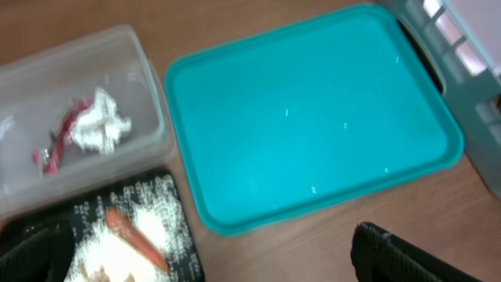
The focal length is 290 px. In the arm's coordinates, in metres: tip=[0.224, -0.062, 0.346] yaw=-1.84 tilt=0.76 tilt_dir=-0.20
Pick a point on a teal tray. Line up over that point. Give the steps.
Teal tray: pixel (314, 122)
Going straight down, the gripper lands at: (227, 223)
Gap right in the image ≈ 0.139 m
Gap up in the image ≈ 0.154 m
Image right, in the arm's axes = (cos(yaw), sin(yaw)) = (cos(-1.84), sin(-1.84)) = (-0.266, -0.964)
Image up, in the arm's axes = (-sin(yaw), cos(yaw)) = (0.964, -0.266)
Move = gap right · image right + gap up · image up = 0.139 · (-0.266, -0.964) + 0.154 · (0.964, -0.266) = (0.111, -0.175) m
Target = tip + move = (0.224, -0.062) + (0.111, -0.175) = (0.335, -0.237) m
Distance to move = √(0.111² + (-0.175)²) = 0.207 m
Lined up before the move (within 0.02 m)? 0.207 ≥ 0.02, so no
